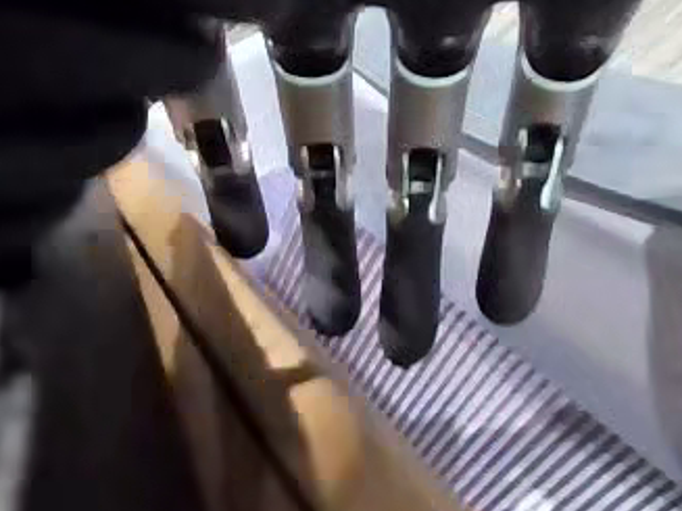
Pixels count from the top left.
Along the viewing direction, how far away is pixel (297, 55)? 0.125 m
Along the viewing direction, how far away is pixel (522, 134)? 0.134 m
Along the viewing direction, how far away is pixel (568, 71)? 0.123 m
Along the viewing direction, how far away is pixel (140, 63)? 0.052 m
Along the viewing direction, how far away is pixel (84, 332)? 0.063 m
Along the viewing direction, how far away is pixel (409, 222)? 0.137 m
